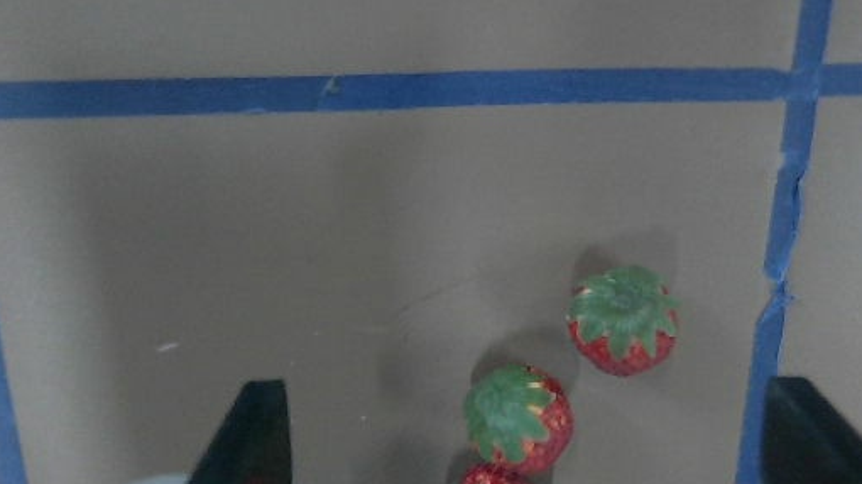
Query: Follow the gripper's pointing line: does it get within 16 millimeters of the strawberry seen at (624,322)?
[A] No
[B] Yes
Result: A
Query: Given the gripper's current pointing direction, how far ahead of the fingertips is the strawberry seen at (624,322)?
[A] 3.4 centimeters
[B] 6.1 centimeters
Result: B
